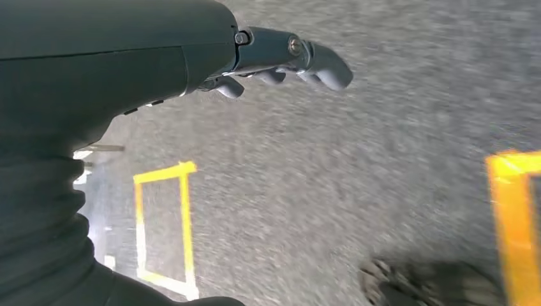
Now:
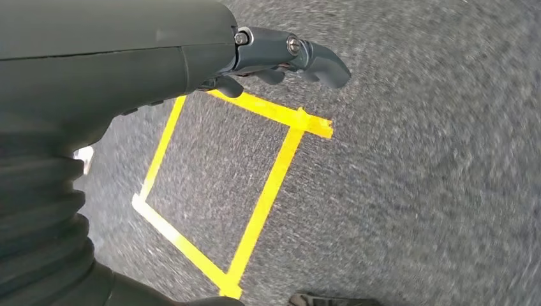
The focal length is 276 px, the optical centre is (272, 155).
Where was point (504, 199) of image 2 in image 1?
out of view
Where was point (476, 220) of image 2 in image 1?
out of view
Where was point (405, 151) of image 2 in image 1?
[499, 26]
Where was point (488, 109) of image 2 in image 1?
out of view
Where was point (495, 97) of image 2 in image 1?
out of view
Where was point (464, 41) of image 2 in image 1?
out of view
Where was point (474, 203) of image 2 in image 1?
out of view
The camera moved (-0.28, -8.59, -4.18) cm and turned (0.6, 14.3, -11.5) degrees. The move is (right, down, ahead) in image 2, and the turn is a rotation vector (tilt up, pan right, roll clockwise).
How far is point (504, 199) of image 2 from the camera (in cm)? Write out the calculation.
Match in image 1: out of view, so can't triangulate
Depth by eye ~ 33.6 cm
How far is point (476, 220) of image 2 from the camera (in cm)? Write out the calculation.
Match in image 1: out of view, so can't triangulate
Depth by eye ~ 35.2 cm
